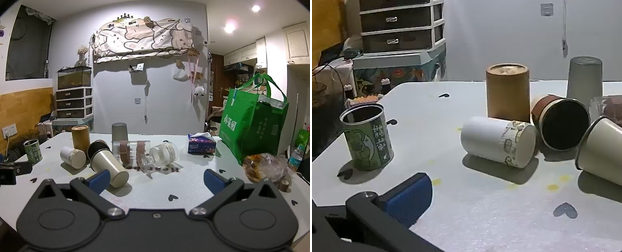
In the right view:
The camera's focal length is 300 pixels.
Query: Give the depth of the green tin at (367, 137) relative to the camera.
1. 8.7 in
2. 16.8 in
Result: 2. 16.8 in
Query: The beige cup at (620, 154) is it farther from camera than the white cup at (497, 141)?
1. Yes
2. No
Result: 2. No
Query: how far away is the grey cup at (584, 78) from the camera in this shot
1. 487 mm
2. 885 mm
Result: 1. 487 mm
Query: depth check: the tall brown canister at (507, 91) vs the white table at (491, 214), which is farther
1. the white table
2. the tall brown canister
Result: 2. the tall brown canister
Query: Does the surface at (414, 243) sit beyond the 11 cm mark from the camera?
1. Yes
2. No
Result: 2. No
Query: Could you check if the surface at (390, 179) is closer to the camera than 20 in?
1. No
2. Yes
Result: 2. Yes
